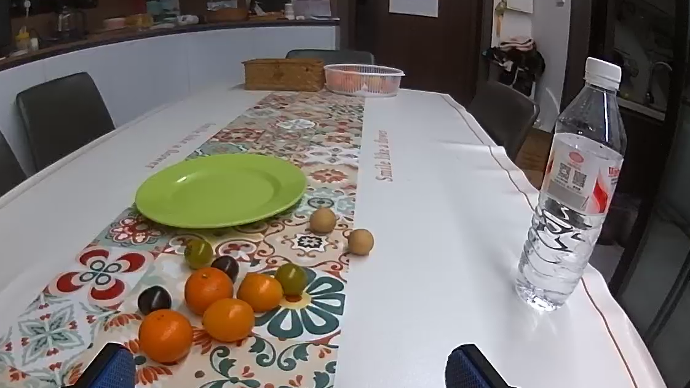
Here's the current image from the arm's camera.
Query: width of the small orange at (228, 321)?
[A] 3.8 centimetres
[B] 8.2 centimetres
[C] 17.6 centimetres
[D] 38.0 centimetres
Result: A
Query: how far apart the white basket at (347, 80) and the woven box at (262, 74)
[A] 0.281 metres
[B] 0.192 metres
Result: A
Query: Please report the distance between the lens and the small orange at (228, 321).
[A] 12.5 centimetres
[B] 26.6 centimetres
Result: B
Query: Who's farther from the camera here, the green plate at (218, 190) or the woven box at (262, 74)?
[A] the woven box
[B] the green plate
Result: A
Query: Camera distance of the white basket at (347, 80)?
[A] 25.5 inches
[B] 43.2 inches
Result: B
